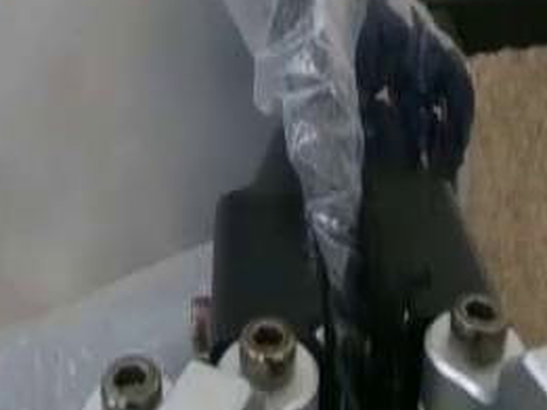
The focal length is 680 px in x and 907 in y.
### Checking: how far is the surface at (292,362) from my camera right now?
About 0.087 m from the camera.

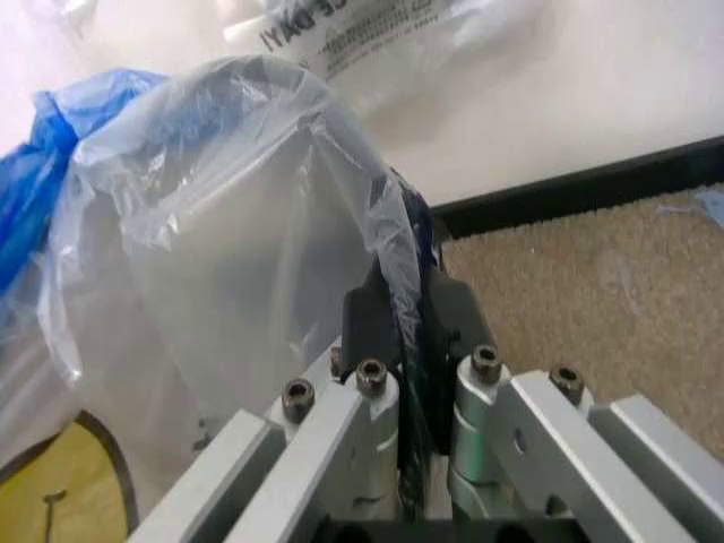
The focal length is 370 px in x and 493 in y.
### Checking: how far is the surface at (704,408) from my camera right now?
About 0.331 m from the camera.

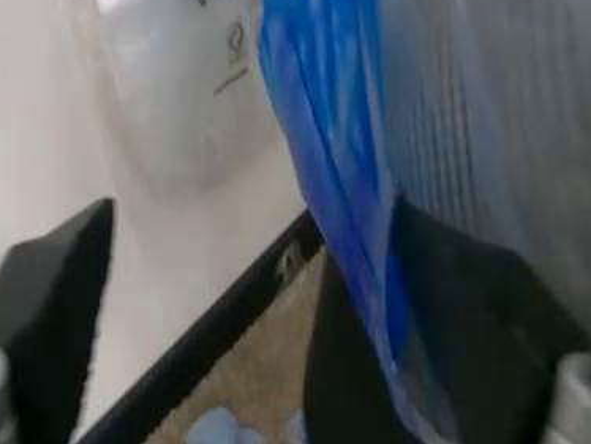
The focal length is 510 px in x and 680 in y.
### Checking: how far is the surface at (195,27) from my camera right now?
About 0.313 m from the camera.

